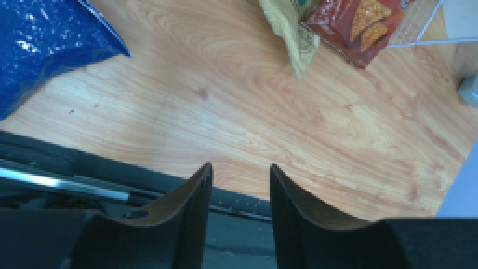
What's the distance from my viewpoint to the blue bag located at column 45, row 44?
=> 18.1 cm.
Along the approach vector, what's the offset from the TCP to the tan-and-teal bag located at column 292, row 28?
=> 19.8 cm.
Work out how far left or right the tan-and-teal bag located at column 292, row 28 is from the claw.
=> Right: 5.7 cm.
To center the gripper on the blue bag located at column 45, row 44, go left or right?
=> Left.
